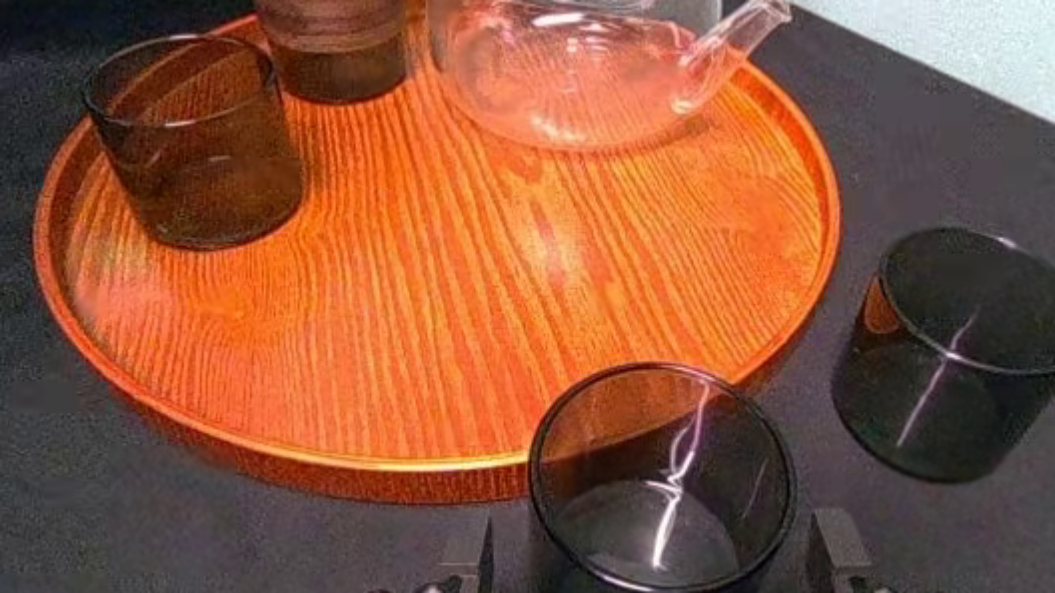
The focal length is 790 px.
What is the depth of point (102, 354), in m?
0.250
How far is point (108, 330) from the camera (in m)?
0.276
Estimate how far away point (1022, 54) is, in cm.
44.8
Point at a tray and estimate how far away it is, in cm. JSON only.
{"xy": [442, 288], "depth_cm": 30.7}
